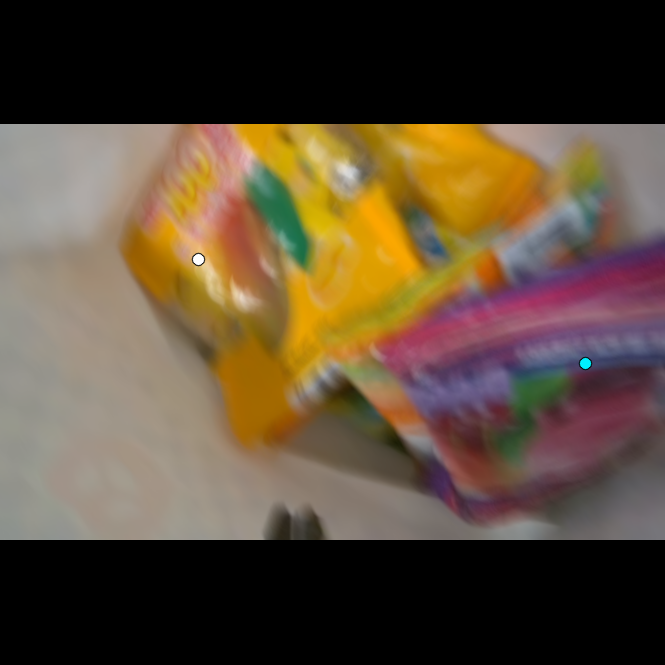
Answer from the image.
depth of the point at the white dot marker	21.5cm
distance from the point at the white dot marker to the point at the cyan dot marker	18.2cm
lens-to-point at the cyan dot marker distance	13.8cm
